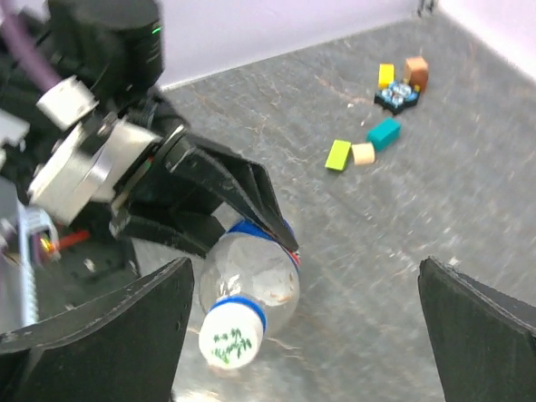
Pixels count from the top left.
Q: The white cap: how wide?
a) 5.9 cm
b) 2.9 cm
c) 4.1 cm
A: b
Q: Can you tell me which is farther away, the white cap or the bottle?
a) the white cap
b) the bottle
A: b
